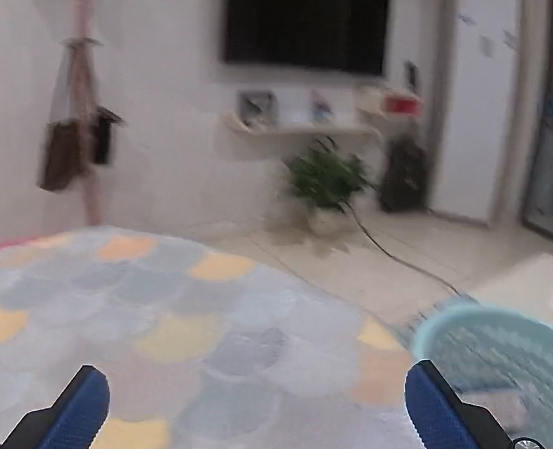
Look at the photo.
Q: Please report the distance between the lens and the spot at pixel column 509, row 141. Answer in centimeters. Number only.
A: 252.5
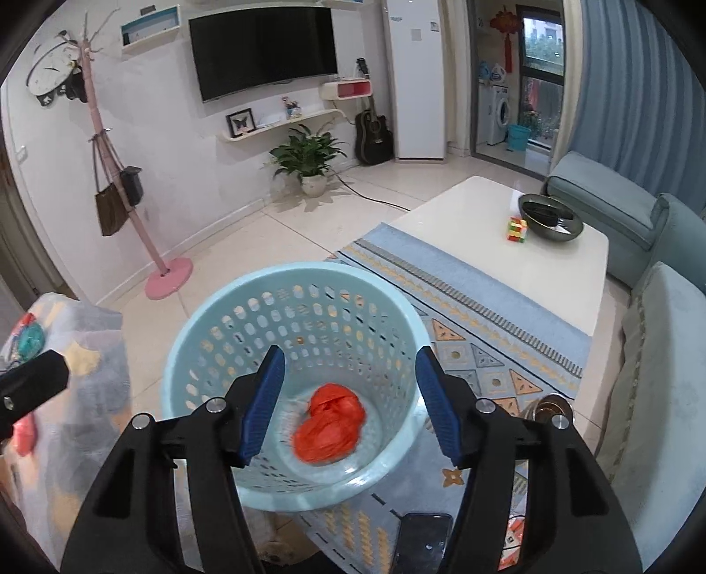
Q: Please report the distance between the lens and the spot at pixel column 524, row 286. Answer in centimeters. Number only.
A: 58.7
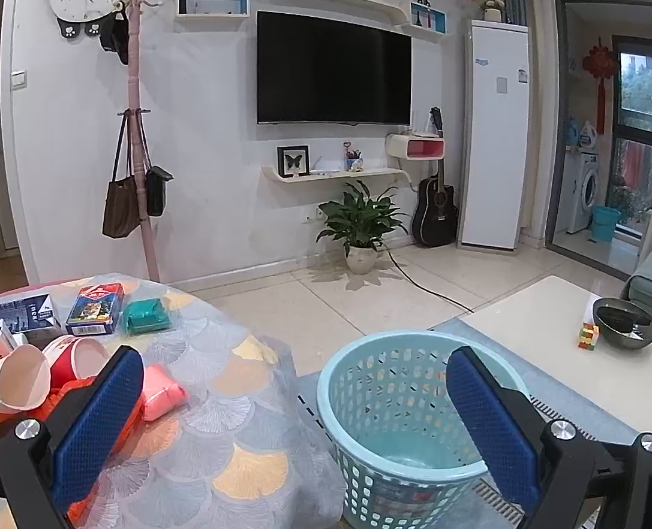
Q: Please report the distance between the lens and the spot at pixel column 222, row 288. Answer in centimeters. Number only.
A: 202.2
